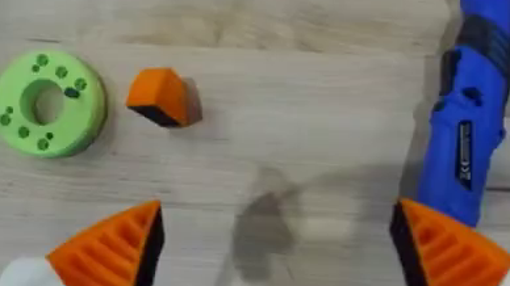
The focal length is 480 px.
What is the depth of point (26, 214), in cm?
40.8
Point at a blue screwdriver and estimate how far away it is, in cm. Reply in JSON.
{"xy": [473, 104], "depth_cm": 35.0}
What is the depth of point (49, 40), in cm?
41.3
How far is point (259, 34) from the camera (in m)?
0.402
